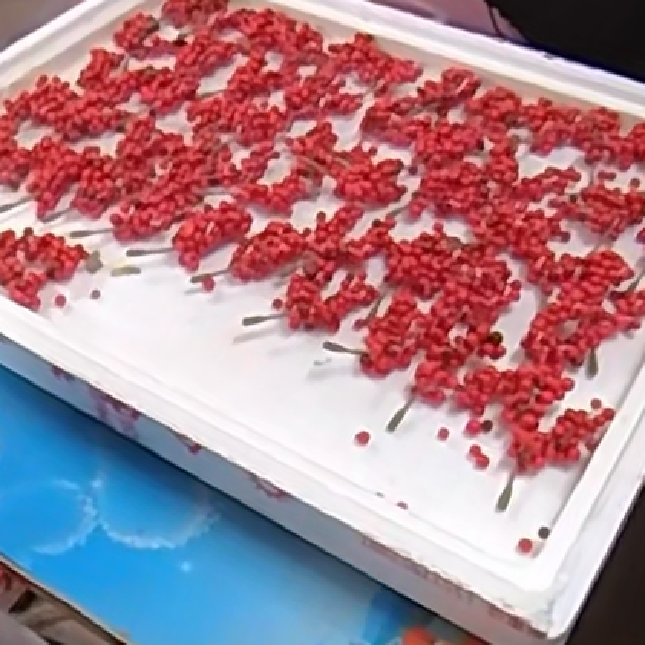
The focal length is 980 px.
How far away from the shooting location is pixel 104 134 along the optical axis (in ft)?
2.525

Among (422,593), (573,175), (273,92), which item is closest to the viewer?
(422,593)

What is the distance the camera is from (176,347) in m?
0.626

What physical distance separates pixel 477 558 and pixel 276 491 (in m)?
0.108

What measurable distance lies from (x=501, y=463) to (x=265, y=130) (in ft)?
1.116

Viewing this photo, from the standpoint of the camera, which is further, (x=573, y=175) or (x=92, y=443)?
(x=573, y=175)

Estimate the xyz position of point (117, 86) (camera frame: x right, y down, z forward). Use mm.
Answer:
(-171, -198, 810)

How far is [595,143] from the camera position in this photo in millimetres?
734

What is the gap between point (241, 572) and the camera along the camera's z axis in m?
0.549

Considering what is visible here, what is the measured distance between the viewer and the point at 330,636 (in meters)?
0.518

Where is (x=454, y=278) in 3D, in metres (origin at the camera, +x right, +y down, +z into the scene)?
(0.086, -0.030, 0.635)

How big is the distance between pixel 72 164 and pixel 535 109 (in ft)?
1.175

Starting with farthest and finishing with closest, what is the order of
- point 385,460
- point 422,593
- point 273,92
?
point 273,92 > point 385,460 > point 422,593

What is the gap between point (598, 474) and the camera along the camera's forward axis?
0.514 meters

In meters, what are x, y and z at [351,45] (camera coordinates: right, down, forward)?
(0.026, -0.243, 0.838)

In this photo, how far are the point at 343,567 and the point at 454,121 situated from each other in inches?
15.07

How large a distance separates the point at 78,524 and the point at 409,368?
211mm

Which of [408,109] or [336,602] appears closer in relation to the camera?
[336,602]

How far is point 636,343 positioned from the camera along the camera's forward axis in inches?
24.02

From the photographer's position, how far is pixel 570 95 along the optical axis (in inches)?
30.38

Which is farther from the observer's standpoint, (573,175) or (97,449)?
(573,175)

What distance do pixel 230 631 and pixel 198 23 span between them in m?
0.569

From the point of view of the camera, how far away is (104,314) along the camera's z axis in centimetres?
65.0
